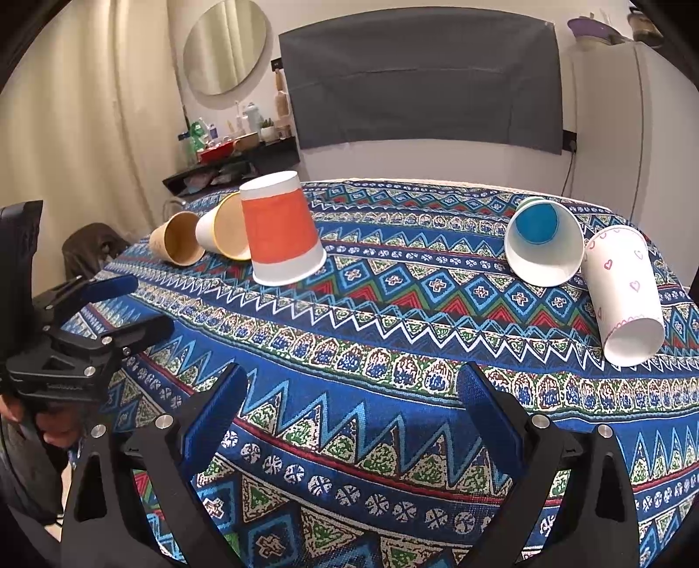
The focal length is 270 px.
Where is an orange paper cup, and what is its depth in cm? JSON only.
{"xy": [287, 251], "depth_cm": 22.6}
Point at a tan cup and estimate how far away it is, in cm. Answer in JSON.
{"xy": [173, 243], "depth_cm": 29.7}
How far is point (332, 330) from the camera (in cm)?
18.8
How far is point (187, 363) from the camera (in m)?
0.177
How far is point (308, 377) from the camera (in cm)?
15.9
